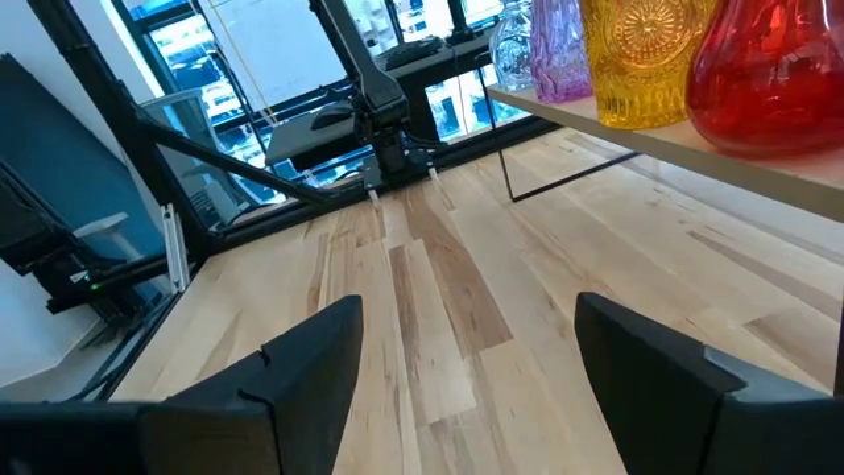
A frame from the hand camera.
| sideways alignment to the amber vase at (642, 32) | 9 centimeters right |
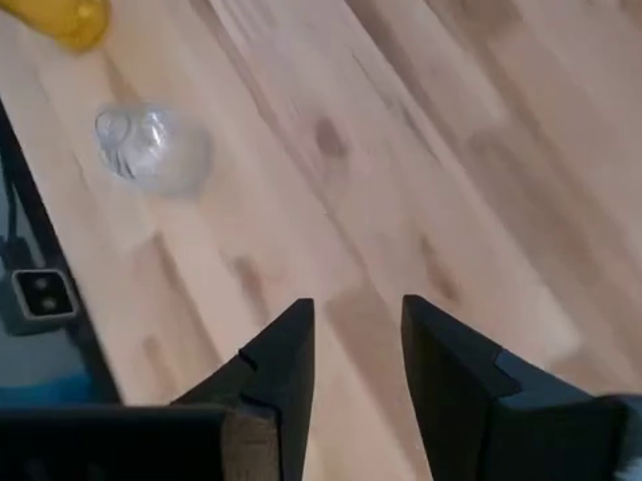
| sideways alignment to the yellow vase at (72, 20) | 22 centimeters left |
